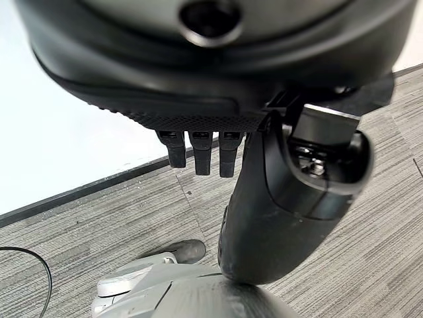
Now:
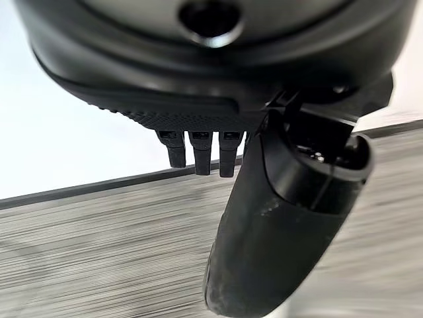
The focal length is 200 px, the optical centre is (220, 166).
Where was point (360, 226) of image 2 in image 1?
hidden
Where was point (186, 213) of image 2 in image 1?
[183, 196]
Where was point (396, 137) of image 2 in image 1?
hidden
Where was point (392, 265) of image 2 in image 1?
hidden
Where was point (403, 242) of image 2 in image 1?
hidden
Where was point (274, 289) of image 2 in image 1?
on the gripper
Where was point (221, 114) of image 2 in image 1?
on the gripper
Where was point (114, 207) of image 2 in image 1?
[109, 207]
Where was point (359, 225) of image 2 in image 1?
hidden
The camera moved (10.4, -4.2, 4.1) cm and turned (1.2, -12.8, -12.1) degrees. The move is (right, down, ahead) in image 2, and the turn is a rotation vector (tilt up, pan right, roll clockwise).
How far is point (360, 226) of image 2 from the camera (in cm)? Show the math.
Same point in image 1: hidden, so can't triangulate
Depth ≈ 51.5 cm
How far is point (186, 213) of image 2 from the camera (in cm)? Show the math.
Same point in image 1: (183, 196)
Lens distortion: small
With the camera's turn undone = (183, 196) rotated by (-1.2, 12.8, 12.1) degrees = (222, 196)
Disparity in x = 222 - 186 = 36 px
Pixels from centre = 222 - 220 = 2 px
Depth = (focal length × move right - pixels from centre × move ahead) / disparity = (200 × 10.4 - 2 × 4.1) / 36 = (2080 - 8.2) / 36 = 2071.8 / 36 = 57.6 cm
